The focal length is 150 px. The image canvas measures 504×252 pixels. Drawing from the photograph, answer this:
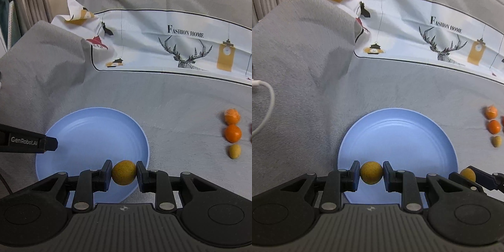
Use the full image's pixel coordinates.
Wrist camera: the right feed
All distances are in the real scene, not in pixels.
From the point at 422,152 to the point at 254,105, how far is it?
250 mm

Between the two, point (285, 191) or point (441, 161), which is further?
point (441, 161)

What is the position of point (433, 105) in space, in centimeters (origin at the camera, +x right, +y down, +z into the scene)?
(12.5, -4.6, 30.9)

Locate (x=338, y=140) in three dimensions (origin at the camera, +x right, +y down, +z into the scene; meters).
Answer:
(-0.064, 0.023, 0.225)

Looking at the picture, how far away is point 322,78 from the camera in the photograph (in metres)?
0.21

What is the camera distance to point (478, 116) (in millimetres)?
315

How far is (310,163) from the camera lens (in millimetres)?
162

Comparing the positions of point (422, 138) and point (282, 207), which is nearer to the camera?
point (282, 207)

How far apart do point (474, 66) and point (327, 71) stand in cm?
52.7

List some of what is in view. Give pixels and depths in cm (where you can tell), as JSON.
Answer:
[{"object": "round yellow fruit", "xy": [371, 175], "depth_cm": 12.2}, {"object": "white charging cable", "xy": [271, 107]}, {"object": "empty blue plate", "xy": [401, 135], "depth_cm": 25.0}]

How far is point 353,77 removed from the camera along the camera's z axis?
0.32 metres

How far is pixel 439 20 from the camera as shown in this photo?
13.75 inches

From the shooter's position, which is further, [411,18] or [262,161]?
[411,18]

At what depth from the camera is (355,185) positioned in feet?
0.32

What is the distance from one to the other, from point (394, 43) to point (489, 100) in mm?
361

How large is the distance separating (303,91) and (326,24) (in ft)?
0.48

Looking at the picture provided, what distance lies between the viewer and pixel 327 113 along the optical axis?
0.23m

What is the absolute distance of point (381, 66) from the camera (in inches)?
13.99
